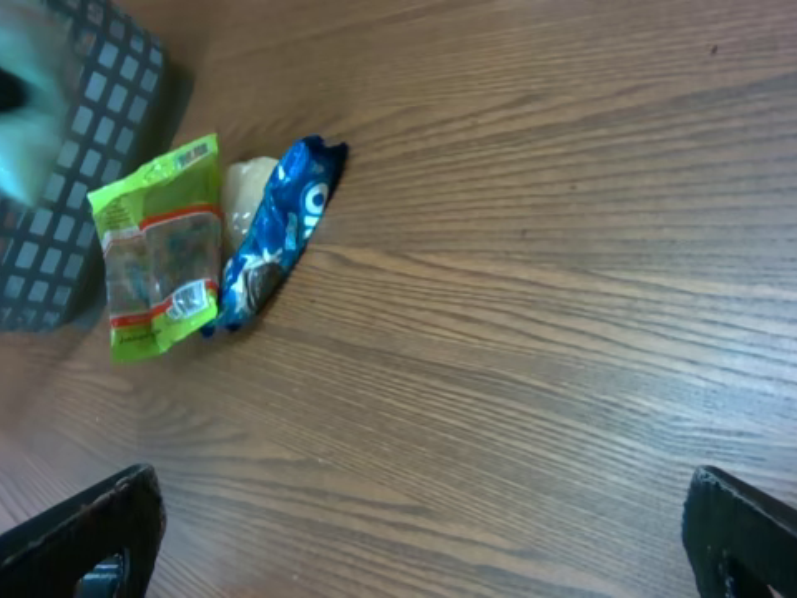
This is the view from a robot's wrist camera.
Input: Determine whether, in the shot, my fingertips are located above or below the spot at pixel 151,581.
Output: Above.
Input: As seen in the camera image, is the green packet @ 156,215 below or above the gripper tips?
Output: Above.
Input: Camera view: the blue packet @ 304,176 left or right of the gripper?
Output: Left.
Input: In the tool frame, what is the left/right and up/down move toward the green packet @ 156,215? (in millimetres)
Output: 230 millimetres left; 57 millimetres down.
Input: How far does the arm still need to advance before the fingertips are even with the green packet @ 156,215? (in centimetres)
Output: Around 37.8 centimetres.
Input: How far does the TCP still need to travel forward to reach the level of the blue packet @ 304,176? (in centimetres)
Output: Around 35.7 centimetres.
